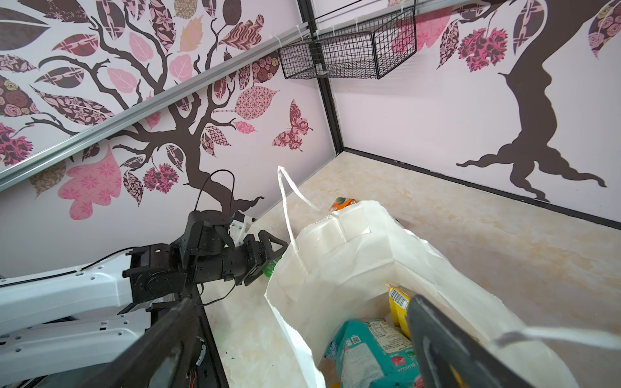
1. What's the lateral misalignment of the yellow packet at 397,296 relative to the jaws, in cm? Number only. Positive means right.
15.8
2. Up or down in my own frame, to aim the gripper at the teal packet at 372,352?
down
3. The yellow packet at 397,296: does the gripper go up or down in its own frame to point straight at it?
down
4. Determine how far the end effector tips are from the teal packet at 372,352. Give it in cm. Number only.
30.6
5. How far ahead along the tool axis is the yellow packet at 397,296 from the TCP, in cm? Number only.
17.2
